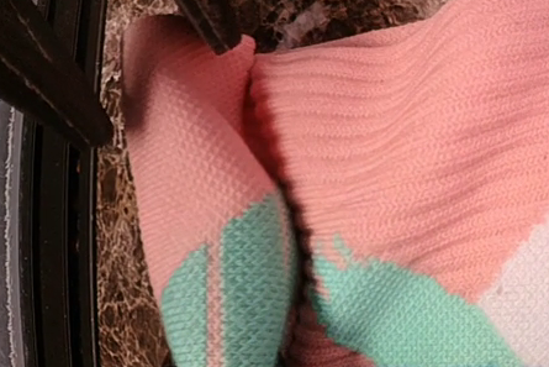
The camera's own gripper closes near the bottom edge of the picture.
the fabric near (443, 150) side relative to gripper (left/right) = Right.
